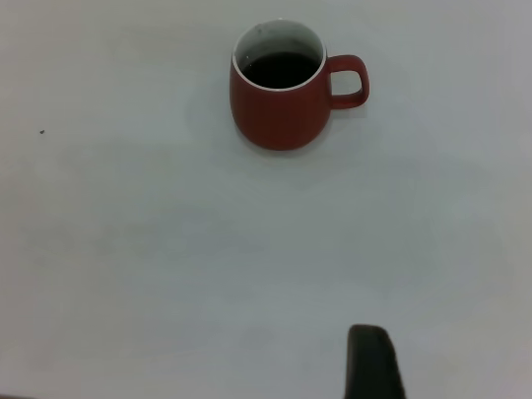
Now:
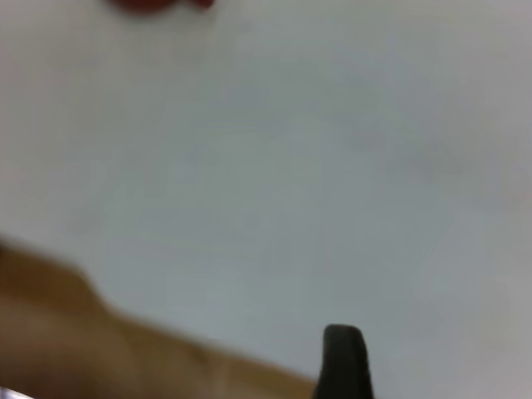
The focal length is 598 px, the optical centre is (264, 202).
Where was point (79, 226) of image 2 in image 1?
[33, 344]
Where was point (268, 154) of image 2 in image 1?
[221, 228]
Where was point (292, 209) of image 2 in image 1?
[256, 277]
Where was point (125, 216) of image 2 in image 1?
[82, 323]
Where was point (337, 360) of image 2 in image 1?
on the gripper
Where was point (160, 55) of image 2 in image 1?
[94, 157]
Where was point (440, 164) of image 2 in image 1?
[393, 202]
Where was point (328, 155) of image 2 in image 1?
[281, 216]
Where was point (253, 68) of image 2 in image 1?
[190, 150]
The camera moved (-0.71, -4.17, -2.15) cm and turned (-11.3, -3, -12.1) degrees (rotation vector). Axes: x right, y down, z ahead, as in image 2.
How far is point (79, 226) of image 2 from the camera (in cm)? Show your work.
Same point in image 1: (33, 344)
Lens distortion: small
With the camera's turn undone = (33, 344) rotated by (11.3, 3, 12.1) degrees = (61, 177)
Disparity in y = 177 − 226 = -49 px
Pixels from centre = 177 − 202 = -25 px
Depth = (focal length × move down − pixels from centre × move ahead) / disparity = (598 × (-4.17) − (-25) × (-2.15)) / (-49) = (-2493.66 − 53.75) / (-49) = -2547.41 / (-49) = 52.0 cm
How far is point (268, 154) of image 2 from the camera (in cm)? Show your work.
Same point in image 1: (221, 228)
Lens distortion: small
With the camera's turn undone = (221, 228) rotated by (11.3, 3, 12.1) degrees = (260, 104)
Disparity in y = 104 − 154 = -50 px
Pixels from centre = 104 − 202 = -98 px
Depth = (focal length × move down − pixels from centre × move ahead) / disparity = (598 × (-4.17) − (-98) × (-2.15)) / (-50) = (-2493.66 − 210.7) / (-50) = -2704.36 / (-50) = 54.1 cm
